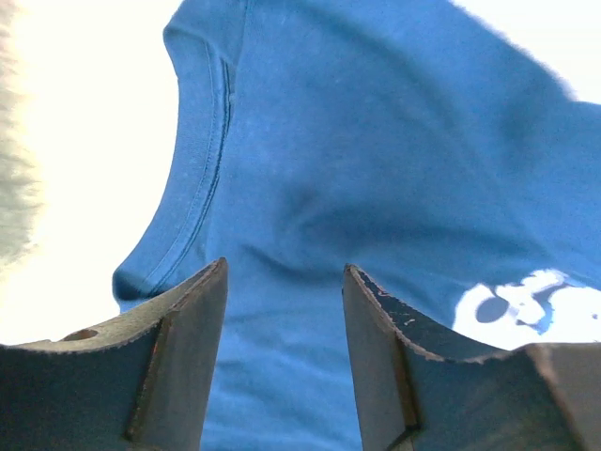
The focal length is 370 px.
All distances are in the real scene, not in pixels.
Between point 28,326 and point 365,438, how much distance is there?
23.9cm

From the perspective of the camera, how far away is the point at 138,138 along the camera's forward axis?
20.1 cm

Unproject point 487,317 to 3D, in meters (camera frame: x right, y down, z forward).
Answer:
(0.129, 0.061, 0.248)

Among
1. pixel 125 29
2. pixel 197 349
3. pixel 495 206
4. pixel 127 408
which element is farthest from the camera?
pixel 495 206

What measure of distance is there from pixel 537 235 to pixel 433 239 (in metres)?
0.069

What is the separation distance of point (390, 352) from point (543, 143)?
199 mm

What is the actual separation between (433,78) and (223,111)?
0.376 ft

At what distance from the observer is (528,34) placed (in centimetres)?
19.2

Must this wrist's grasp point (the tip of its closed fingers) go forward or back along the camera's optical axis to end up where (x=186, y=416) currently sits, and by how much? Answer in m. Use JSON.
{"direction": "back", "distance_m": 0.050}

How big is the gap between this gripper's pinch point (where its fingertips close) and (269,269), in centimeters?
8.2

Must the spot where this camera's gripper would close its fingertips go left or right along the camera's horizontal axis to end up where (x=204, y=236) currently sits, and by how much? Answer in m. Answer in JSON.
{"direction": "left", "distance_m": 0.052}

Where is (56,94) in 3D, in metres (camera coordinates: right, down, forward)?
(-0.128, -0.070, 0.191)

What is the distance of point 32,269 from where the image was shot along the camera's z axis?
0.225 m

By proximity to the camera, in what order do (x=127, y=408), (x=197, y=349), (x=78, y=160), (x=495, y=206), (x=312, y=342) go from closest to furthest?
1. (x=127, y=408)
2. (x=197, y=349)
3. (x=78, y=160)
4. (x=495, y=206)
5. (x=312, y=342)

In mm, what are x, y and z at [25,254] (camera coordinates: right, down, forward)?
(-166, 16, 221)

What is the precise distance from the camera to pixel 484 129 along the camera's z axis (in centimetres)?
20.8

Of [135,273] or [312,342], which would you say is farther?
[312,342]

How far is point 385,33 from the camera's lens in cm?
18.9

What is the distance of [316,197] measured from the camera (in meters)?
0.217

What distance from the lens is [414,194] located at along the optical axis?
0.721 feet

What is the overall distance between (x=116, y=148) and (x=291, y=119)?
0.098 metres

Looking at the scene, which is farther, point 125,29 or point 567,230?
point 567,230

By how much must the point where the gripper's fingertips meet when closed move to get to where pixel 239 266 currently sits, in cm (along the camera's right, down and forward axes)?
(-3.1, 0.6, 7.8)

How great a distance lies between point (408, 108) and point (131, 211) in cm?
16.9

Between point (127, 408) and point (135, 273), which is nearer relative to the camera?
point (127, 408)

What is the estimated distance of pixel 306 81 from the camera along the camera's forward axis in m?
0.195

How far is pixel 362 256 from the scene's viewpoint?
0.231 meters
